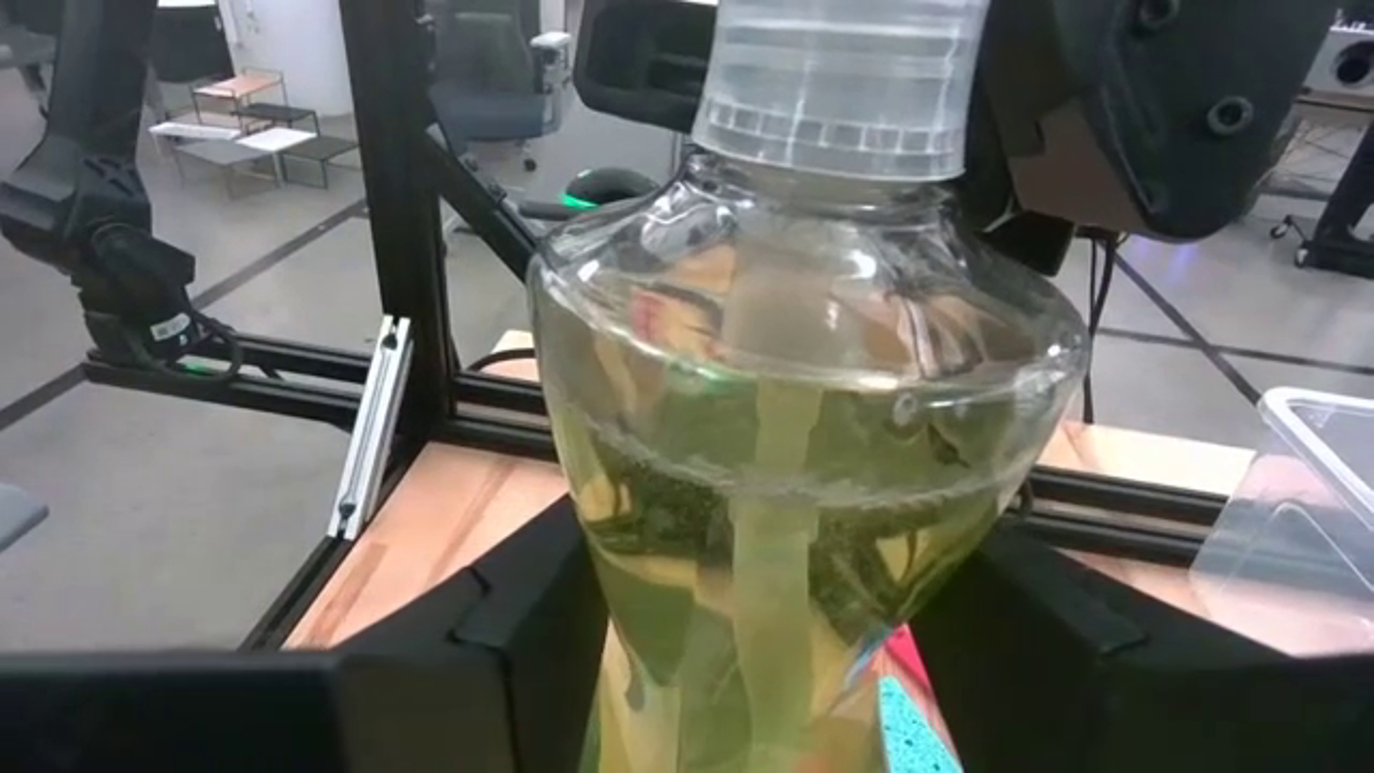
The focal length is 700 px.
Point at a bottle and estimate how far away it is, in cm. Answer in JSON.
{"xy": [812, 366], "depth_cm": 6.8}
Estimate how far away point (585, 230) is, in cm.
8.0
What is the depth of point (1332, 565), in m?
0.38
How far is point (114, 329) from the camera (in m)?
0.54
